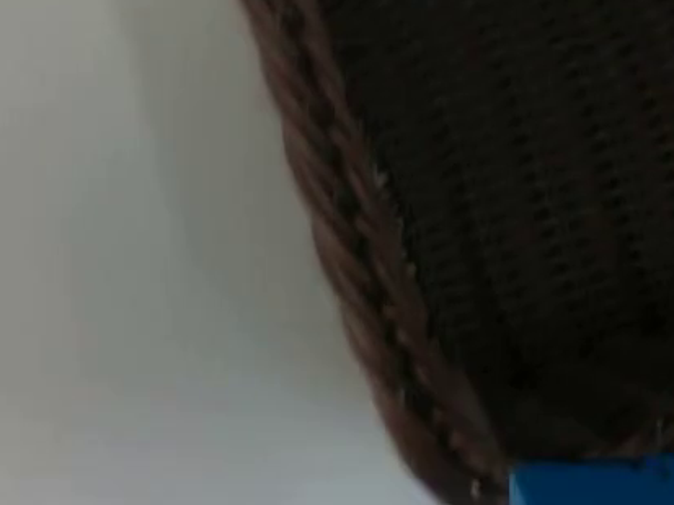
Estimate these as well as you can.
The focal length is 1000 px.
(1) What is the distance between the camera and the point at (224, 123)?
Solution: It's roughly 292 mm from the lens.
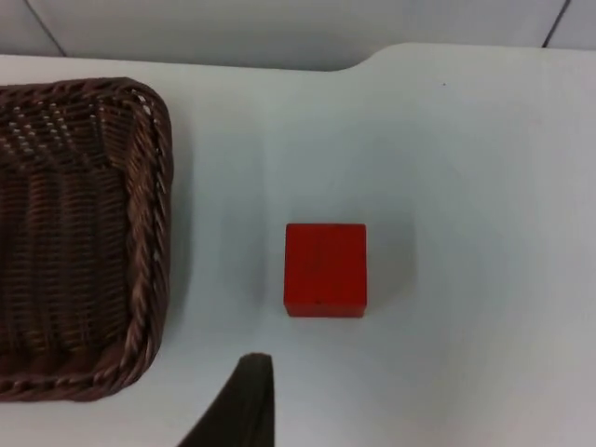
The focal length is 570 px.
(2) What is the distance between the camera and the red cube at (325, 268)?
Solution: It's roughly 334 mm from the lens.
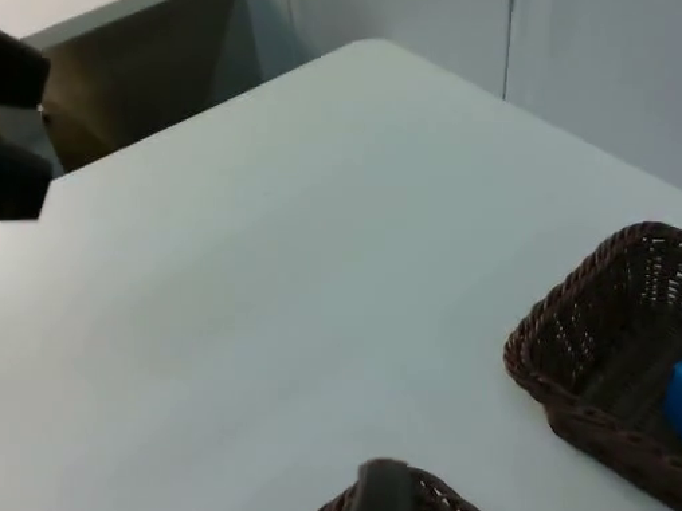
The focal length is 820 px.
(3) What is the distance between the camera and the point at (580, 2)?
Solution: It's roughly 743 mm from the lens.
